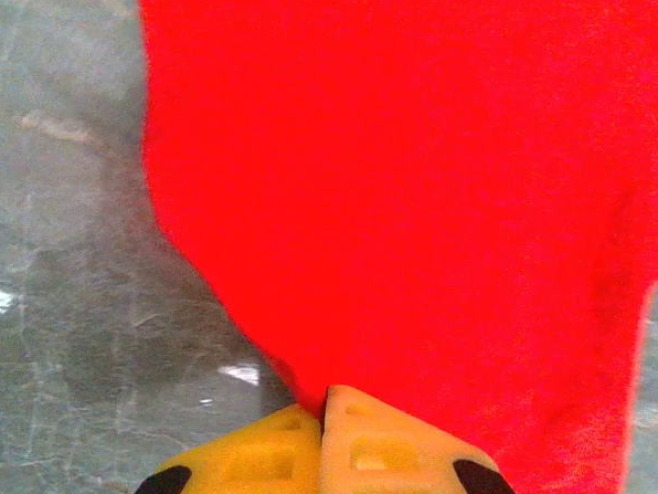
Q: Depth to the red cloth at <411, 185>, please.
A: 11.2 cm.
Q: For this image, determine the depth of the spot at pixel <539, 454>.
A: 14.7 cm.
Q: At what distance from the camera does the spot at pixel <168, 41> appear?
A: 8.8 cm.
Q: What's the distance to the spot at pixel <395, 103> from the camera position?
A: 10.6 cm.
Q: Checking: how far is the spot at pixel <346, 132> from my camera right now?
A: 10.4 cm.
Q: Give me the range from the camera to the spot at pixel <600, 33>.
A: 12.2 cm.
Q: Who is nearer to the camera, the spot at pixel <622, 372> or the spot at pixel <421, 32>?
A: The spot at pixel <421, 32>.
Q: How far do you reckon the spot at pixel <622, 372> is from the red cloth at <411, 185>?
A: 11.1 cm.
